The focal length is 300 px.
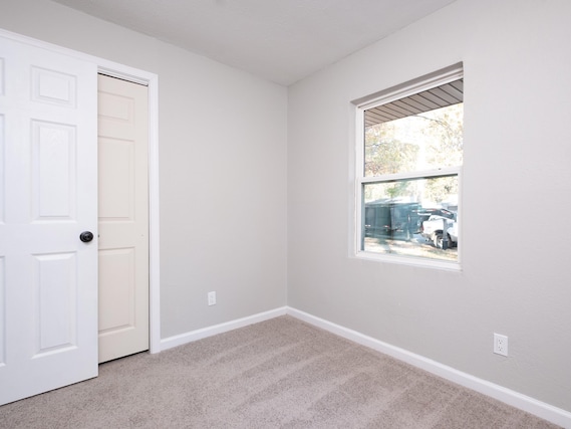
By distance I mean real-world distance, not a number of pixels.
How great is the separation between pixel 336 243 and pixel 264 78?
6.23ft

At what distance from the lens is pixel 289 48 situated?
2608mm

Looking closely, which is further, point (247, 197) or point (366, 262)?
point (247, 197)

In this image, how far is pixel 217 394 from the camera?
190 cm

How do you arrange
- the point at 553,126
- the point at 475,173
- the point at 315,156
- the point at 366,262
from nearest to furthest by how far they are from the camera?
the point at 553,126 < the point at 475,173 < the point at 366,262 < the point at 315,156

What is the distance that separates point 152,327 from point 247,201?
141 cm

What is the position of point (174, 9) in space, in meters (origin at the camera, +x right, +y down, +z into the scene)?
(-0.78, -1.44, 2.14)

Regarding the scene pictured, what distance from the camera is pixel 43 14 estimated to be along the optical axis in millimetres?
2047

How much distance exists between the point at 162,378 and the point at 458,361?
203cm

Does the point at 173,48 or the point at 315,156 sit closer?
the point at 173,48

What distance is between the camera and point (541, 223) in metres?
1.64

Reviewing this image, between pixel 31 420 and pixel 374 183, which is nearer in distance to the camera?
pixel 31 420

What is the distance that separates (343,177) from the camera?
278 cm

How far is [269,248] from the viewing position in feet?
10.9

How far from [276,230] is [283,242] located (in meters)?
0.17

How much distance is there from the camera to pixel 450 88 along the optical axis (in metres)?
2.17

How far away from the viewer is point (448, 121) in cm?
217

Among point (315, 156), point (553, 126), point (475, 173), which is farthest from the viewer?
point (315, 156)

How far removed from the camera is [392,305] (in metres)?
2.38

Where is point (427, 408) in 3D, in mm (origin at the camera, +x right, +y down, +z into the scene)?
(838, 1135, 1720)

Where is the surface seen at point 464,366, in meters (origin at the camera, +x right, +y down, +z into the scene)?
(1.20, 1.01, 1.95)

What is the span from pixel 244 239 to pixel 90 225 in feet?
4.43

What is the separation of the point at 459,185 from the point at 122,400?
2.59 m
